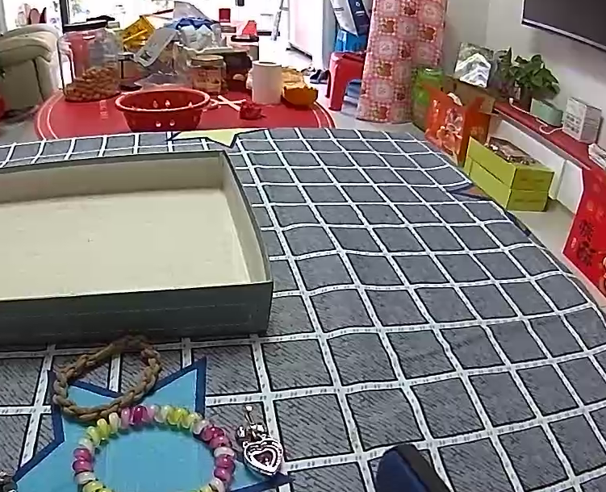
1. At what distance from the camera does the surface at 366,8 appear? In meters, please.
3.017 m
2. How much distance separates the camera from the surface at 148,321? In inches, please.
10.2 in
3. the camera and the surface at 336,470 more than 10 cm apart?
Yes
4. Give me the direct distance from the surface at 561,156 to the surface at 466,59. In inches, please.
41.3 in
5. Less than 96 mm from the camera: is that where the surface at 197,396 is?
No
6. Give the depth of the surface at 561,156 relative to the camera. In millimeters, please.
1819 mm
